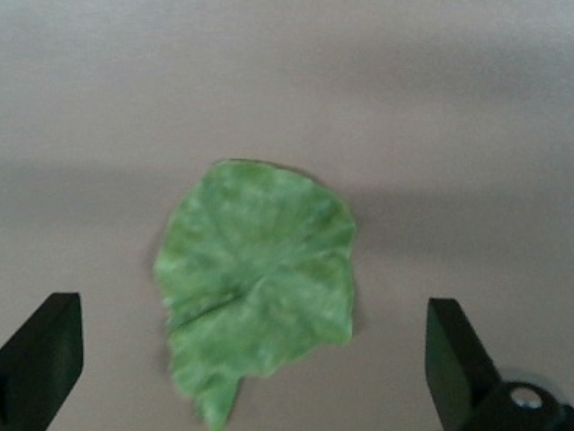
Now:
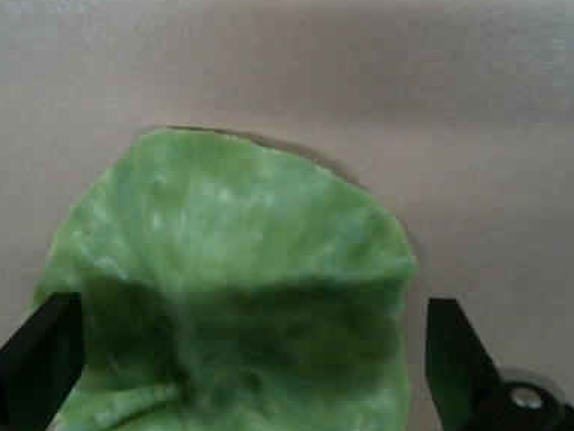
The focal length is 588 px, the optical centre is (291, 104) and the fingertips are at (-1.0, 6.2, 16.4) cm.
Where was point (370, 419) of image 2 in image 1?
[333, 306]
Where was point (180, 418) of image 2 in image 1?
[237, 306]
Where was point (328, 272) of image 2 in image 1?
[311, 231]
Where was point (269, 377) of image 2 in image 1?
[281, 285]
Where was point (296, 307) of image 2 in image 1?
[294, 249]
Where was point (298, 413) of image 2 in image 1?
[296, 303]
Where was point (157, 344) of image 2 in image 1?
[224, 270]
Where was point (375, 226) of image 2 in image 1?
[334, 208]
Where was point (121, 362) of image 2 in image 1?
[205, 280]
